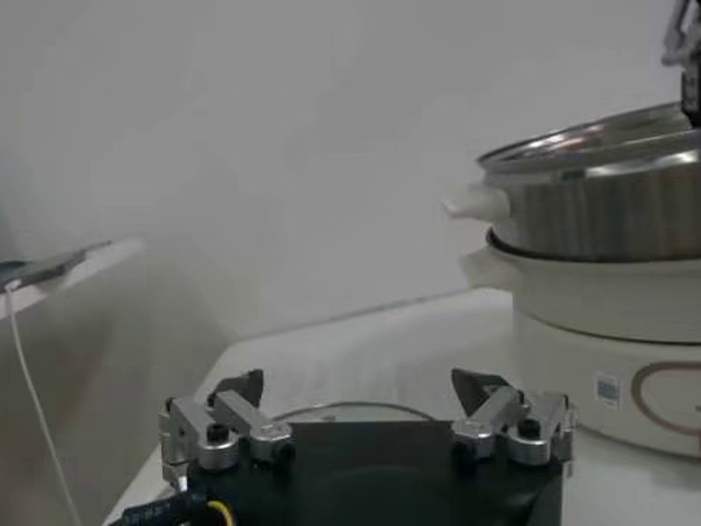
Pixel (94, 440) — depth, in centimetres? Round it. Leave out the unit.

85

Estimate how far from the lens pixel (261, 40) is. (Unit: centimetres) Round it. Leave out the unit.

68

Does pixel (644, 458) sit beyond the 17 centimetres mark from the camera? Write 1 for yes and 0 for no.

1

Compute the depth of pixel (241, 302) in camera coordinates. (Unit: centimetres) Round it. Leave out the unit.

78

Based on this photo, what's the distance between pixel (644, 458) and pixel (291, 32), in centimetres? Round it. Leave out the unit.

65

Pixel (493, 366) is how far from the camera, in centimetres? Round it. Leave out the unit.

51

